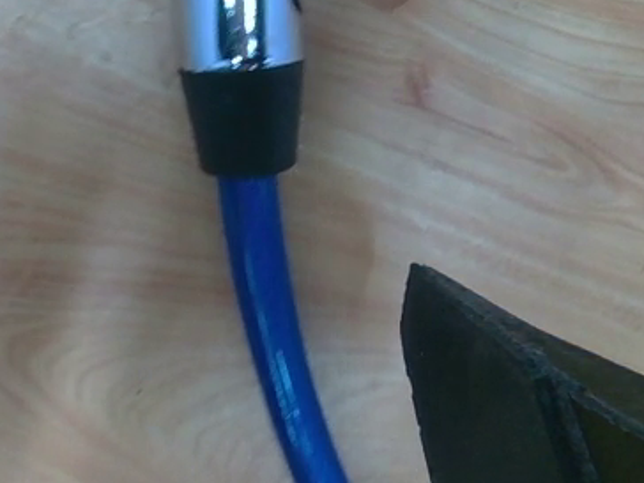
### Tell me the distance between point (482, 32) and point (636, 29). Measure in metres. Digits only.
0.032

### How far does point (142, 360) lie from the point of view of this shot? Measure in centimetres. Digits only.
17.0

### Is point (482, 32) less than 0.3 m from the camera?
yes

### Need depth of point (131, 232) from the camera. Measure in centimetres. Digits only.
16.2

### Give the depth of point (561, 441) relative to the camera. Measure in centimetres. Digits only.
9.3

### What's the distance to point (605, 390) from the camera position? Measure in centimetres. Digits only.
9.6

